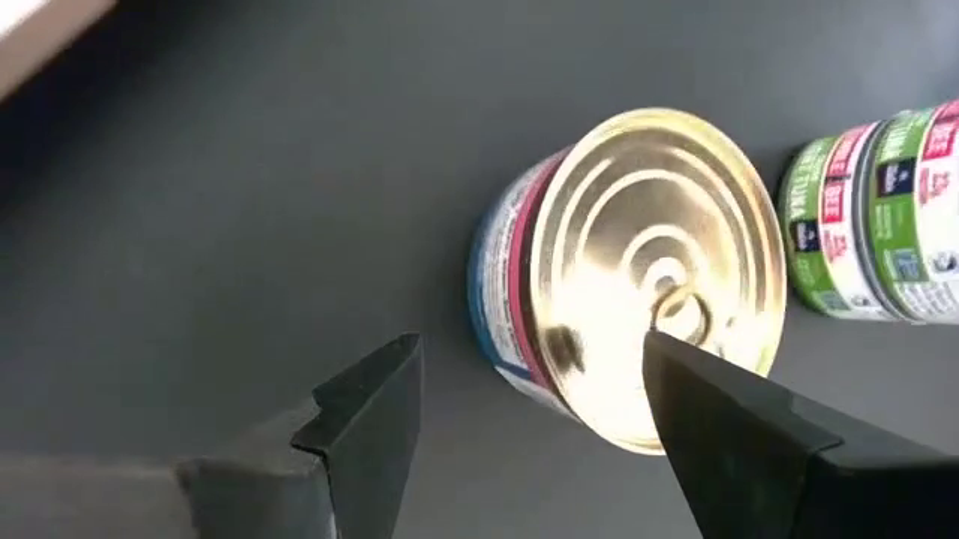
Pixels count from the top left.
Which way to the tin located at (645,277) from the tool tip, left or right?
right
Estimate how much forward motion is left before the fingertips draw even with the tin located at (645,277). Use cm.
1.5
